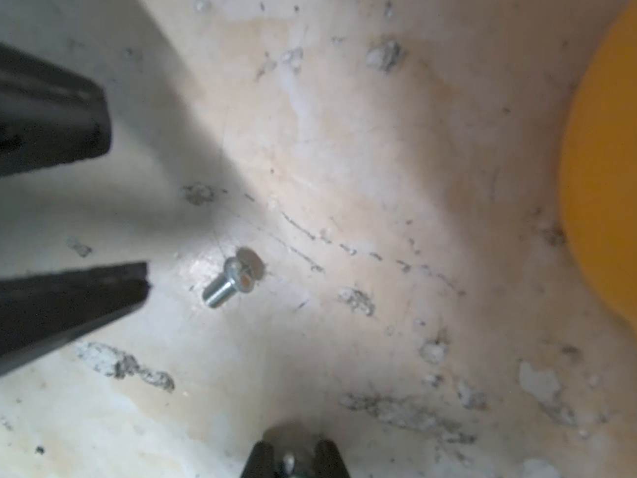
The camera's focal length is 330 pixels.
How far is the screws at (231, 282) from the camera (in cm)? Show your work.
True size ≈ 1.4 cm
Edge pixels: (213, 308), (246, 264)
Size in pixels = √((246 − 213)² + (308 − 264)²) = 55 px
Distance from the camera = focal length × true size / size in pixels = 330 × 1.4 / 55 = 8.4 cm
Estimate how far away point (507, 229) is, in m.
0.077
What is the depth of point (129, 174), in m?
0.079
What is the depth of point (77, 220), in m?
0.082
